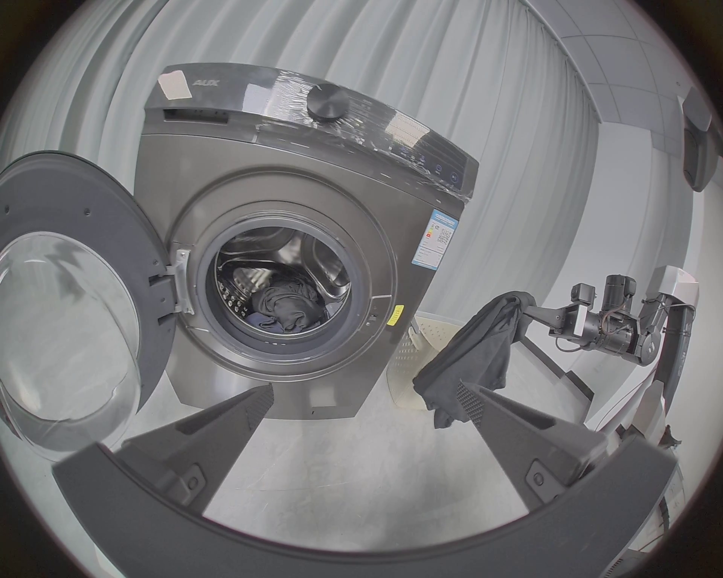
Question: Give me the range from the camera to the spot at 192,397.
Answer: 41.3 centimeters.

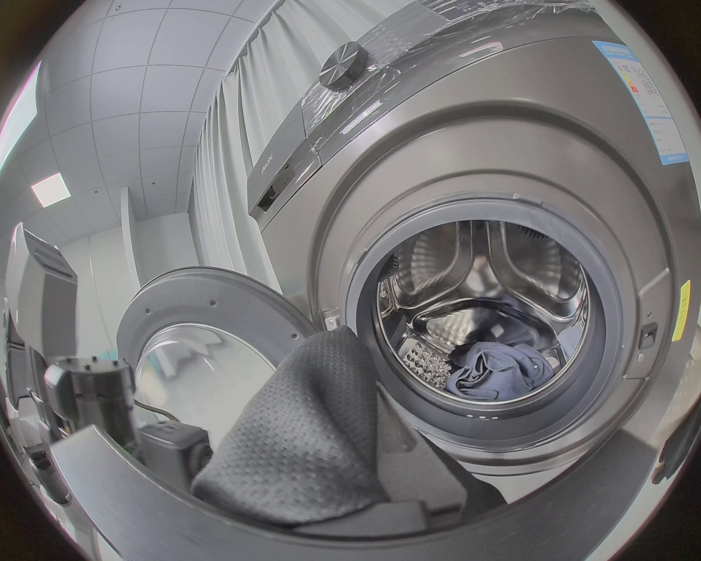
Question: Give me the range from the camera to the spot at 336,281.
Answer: 26.3 centimeters.

